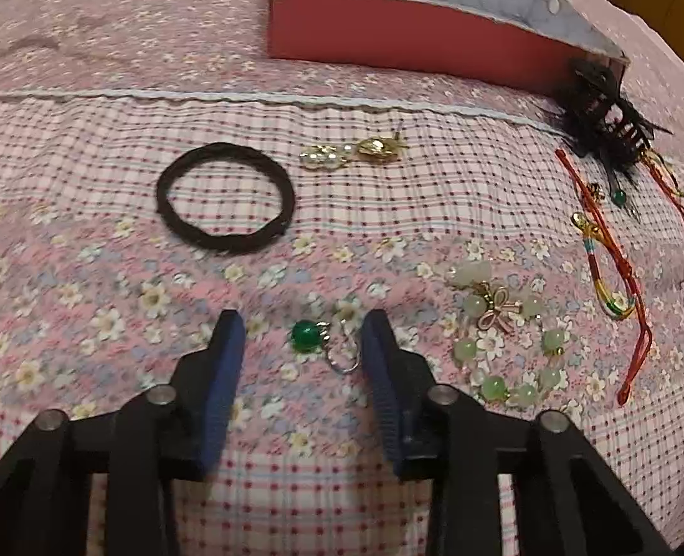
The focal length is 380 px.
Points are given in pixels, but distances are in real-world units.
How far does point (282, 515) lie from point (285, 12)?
19.8 centimetres

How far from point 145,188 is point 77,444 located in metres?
0.091

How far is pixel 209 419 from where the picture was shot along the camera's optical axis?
0.074 meters

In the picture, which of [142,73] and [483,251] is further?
[142,73]

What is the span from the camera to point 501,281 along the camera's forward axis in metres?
0.122

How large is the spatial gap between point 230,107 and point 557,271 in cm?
14.8

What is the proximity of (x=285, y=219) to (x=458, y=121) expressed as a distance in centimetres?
9.8

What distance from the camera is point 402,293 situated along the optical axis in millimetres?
115

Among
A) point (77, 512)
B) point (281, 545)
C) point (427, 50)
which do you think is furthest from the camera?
point (427, 50)

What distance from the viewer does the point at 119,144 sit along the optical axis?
0.418ft

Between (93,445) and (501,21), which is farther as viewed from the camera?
(501,21)

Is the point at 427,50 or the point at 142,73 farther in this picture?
the point at 427,50

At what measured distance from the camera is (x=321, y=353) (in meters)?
0.104

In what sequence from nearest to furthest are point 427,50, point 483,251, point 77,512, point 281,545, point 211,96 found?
1. point 77,512
2. point 281,545
3. point 483,251
4. point 211,96
5. point 427,50

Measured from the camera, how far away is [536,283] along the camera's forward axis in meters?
0.124

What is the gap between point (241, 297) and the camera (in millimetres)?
107

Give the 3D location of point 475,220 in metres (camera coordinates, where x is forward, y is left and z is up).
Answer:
(0.132, -0.049, 0.019)

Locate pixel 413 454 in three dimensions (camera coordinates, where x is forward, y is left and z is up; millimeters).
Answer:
(72, -15, -36)

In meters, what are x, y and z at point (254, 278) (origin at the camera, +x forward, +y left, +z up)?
(0.111, 0.026, 0.000)

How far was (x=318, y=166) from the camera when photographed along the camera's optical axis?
5.45 inches

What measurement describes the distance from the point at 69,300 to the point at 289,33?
15.6cm

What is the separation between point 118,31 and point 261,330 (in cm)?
21.1

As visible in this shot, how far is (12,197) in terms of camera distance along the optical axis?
10.4 centimetres
